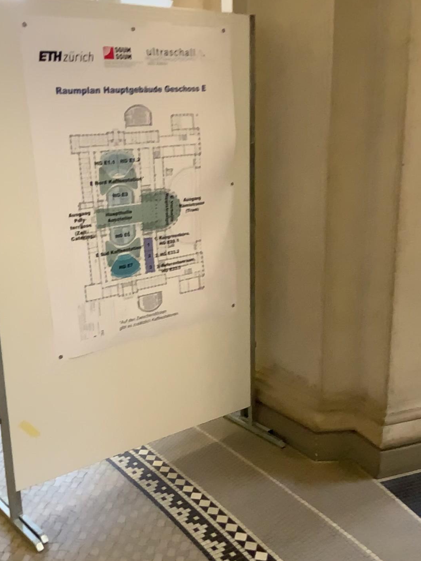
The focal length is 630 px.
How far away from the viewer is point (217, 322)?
2.90m

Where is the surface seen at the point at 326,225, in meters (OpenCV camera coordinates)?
(0.50, -0.24, 2.73)

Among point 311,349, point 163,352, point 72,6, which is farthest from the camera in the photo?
point 311,349

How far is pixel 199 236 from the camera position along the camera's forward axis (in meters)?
2.73

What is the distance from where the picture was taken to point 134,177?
2.47 m

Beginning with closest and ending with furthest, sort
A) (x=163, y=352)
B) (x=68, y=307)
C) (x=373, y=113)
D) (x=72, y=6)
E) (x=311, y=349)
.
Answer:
1. (x=72, y=6)
2. (x=68, y=307)
3. (x=373, y=113)
4. (x=163, y=352)
5. (x=311, y=349)

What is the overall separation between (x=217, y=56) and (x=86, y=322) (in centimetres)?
122

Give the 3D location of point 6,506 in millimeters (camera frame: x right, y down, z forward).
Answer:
(-787, 874, 2399)

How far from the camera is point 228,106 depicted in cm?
270

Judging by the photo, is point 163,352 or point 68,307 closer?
point 68,307

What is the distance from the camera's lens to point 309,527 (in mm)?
2404

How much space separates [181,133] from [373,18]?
34.1 inches

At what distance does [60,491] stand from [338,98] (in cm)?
198

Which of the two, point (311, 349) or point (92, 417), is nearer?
point (92, 417)

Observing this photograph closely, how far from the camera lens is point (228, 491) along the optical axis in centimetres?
264

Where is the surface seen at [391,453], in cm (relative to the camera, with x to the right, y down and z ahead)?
(79, 76, 279)

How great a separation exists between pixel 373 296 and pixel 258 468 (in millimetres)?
916

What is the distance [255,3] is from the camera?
289 cm

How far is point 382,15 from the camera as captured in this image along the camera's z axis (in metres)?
2.46

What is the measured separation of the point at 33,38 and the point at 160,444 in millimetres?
1844

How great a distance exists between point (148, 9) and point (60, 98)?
20.3 inches

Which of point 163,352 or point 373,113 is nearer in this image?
point 373,113

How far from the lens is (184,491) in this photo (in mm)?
2636
